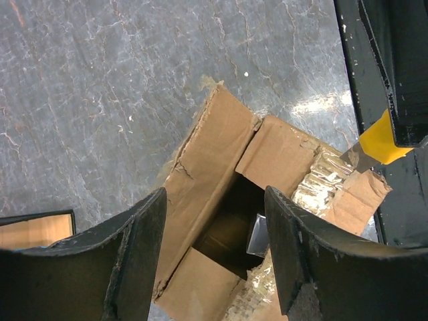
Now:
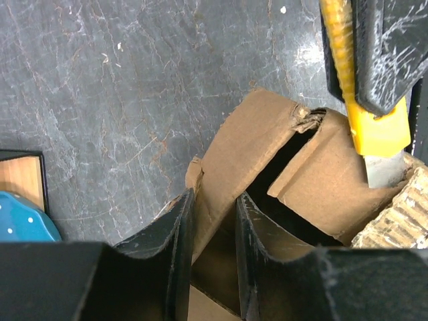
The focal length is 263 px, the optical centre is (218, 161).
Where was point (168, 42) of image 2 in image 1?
[166, 109]
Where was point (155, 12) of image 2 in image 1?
[154, 90]
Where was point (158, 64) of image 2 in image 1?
[161, 126]
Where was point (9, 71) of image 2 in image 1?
[47, 150]
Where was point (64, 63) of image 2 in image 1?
[89, 137]
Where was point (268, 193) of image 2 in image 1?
[237, 173]
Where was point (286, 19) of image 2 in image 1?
[249, 79]
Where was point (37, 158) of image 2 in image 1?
[69, 215]
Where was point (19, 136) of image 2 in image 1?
[54, 200]
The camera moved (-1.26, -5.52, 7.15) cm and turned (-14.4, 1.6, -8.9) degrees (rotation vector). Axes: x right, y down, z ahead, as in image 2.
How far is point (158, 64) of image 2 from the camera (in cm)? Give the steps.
In image 1: (161, 126)
Lens distortion: small
With the camera's turn undone = (161, 126) rotated by (14.4, -1.6, 8.9) degrees = (161, 45)
Parallax in y = 45 - 64 = -19 px
Pixels from centre = 45 - 161 = -116 px
Depth = (focal length · move down - pixels from centre · move ahead) / parallax = (263 · (-5.52) - (-116) · 7.15) / (-19) = (-1451.76 - (-829.4)) / (-19) = -622.36 / (-19) = 32.8 cm
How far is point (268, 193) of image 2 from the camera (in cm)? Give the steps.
In image 1: (237, 173)
Lens distortion: small
With the camera's turn undone = (237, 173) rotated by (14.4, -1.6, 8.9) degrees = (233, 109)
Parallax in y = 109 - 193 = -84 px
Pixels from centre = 109 - 161 = -52 px
Depth = (focal length · move down - pixels from centre · move ahead) / parallax = (263 · (-5.52) - (-52) · 7.15) / (-84) = (-1451.76 - (-371.8)) / (-84) = -1079.96 / (-84) = 12.9 cm
